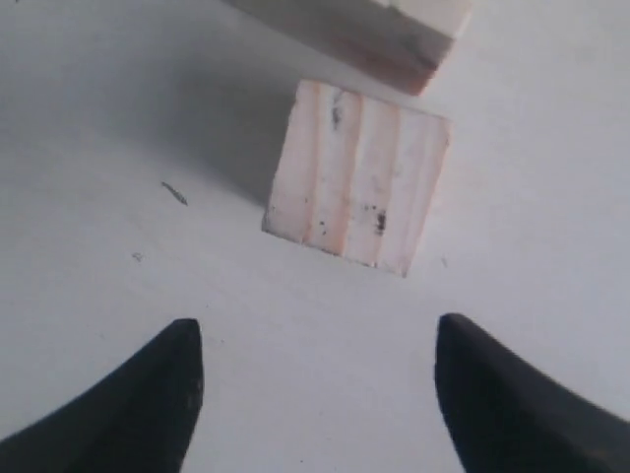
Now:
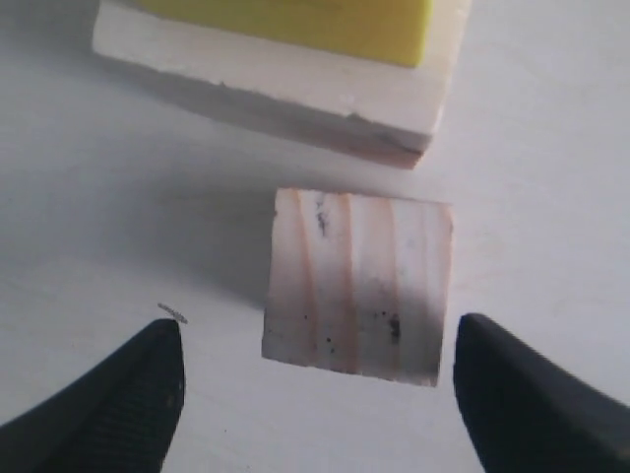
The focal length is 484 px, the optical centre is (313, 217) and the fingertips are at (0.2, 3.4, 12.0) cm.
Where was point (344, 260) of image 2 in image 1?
[348, 155]
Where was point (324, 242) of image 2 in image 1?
[334, 136]
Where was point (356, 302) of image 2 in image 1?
[352, 194]
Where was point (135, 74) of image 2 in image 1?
out of view
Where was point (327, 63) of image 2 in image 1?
out of view
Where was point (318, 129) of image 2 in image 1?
[348, 29]
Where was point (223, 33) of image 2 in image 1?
out of view
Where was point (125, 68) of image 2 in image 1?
out of view
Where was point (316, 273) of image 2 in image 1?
[322, 162]
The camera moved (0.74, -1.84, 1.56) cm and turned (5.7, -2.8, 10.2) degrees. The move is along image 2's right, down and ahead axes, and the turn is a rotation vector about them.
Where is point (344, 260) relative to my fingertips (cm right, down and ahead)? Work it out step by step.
Same point in image 1: (348, 155)
Lens distortion: small
Without the rotation = (348, 155) rotated by (-5.7, 2.8, -10.2) degrees = (364, 196)
Disparity in y = 196 - 260 = -64 px
Pixels from centre = 196 - 217 = -21 px
Depth = (focal length * move down - pixels from centre * move ahead) / disparity = (484 * (-1.84) - (-21) * 1.56) / (-64) = (-890.56 - (-32.76)) / (-64) = -857.8 / (-64) = 13.4 cm
Right of the camera = (x - centre x) * depth / focal length = (344 - 313) * 13.4 / 484 = 0.9 cm
Down from the camera = (y - centre y) * depth / focal length = (260 - 217) * 13.4 / 484 = 1.2 cm
Offset = (right, down, depth) - fingertips = (0.9, 1.2, 13.4) - (0.2, 3.4, 12.0) = (0.7, -2.2, 1.4) cm
Between the fingers? no
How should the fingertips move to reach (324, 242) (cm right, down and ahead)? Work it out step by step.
Same point in image 1: (334, 136)
Lens distortion: small
Without the rotation = (334, 136) rotated by (-5.7, 2.8, -10.2) degrees = (347, 180)
Disparity in y = 180 - 242 = -62 px
Pixels from centre = 180 - 217 = -37 px
Depth = (focal length * move down - pixels from centre * move ahead) / disparity = (484 * (-1.84) - (-37) * 1.56) / (-62) = (-890.56 - (-57.72)) / (-62) = -832.84 / (-62) = 13.4 cm
Right of the camera = (x - centre x) * depth / focal length = (324 - 313) * 13.4 / 484 = 0.3 cm
Down from the camera = (y - centre y) * depth / focal length = (242 - 217) * 13.4 / 484 = 0.7 cm
Offset = (right, down, depth) - fingertips = (0.3, 0.7, 13.4) - (0.2, 3.4, 12.0) = (0.1, -2.7, 1.4) cm
Between the fingers? no
